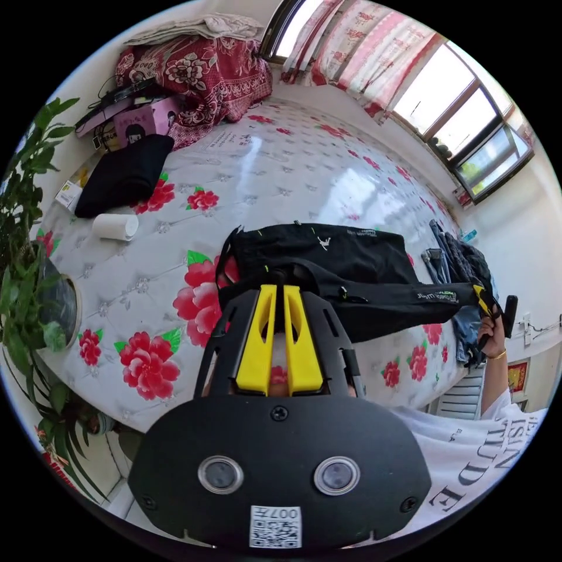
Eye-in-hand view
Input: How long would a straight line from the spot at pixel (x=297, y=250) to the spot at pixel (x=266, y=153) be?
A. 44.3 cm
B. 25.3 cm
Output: A. 44.3 cm
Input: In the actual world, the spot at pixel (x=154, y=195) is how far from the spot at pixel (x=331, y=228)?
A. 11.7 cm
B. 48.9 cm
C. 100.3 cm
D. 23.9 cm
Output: B. 48.9 cm
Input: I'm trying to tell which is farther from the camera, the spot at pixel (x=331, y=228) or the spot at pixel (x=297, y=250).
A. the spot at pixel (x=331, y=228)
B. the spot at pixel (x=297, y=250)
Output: A. the spot at pixel (x=331, y=228)
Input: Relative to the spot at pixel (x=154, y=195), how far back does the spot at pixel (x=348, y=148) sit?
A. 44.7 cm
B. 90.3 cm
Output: A. 44.7 cm
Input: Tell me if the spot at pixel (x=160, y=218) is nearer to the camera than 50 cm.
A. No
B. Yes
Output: B. Yes
